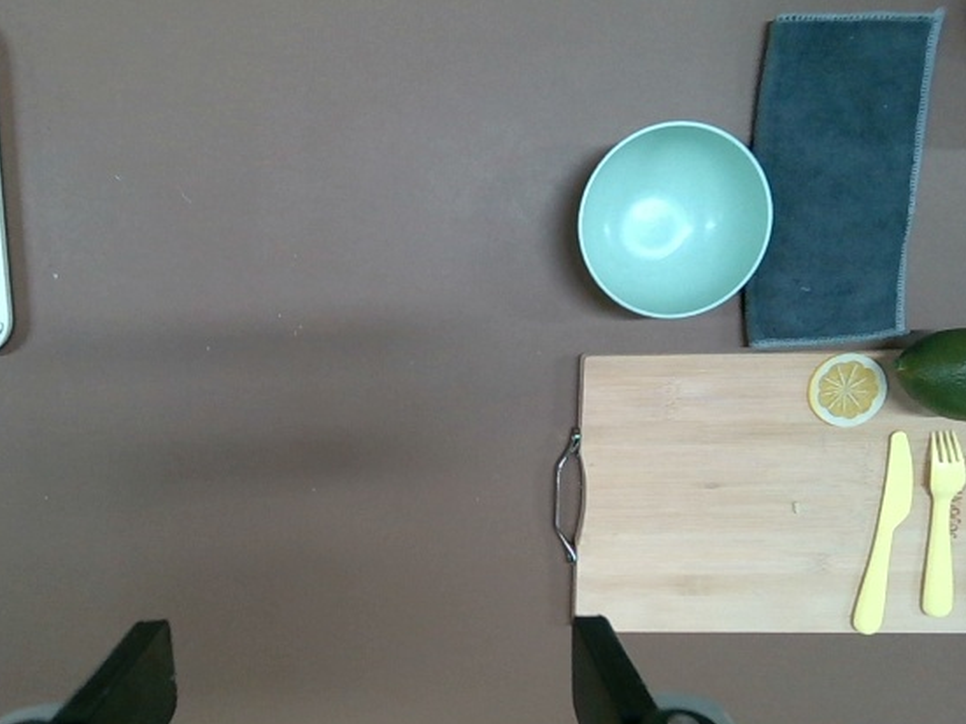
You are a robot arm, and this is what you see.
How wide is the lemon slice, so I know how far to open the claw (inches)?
approximately 2.3 inches
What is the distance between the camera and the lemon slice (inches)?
approximately 20.5 inches
